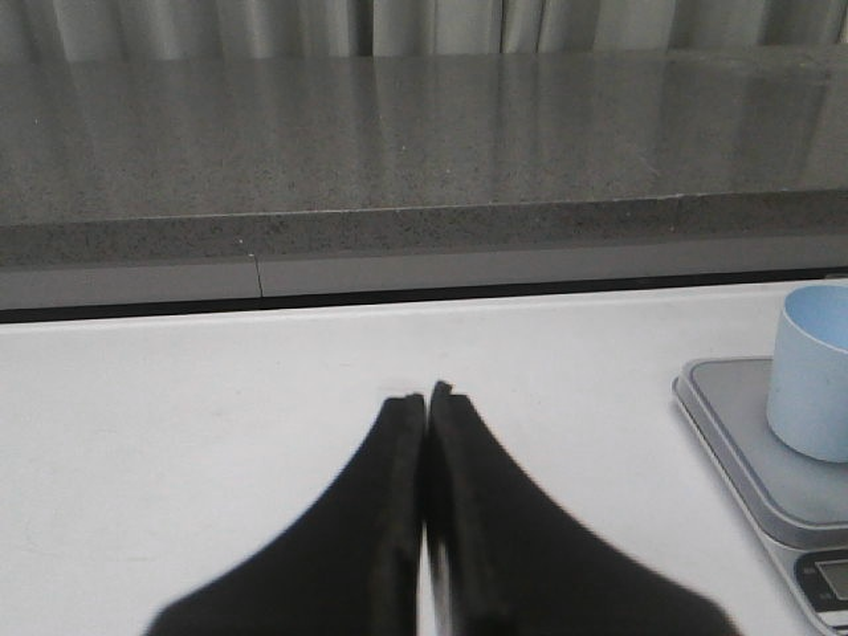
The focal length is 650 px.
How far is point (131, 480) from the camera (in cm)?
41.8
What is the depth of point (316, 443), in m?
0.446
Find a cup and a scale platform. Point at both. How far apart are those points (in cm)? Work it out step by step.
Cup: at (808, 390), depth: about 36.0 cm
Scale platform: at (790, 493), depth: about 35.9 cm
Difference across the image: about 5.8 cm
Depth difference = 36.0 - 35.9 = 0.1 cm
Total distance = sqrt(difference across the image^2 + depth difference^2) = sqrt(5.8^2 + 0.1^2) = 5.8 cm
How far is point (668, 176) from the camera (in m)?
0.600
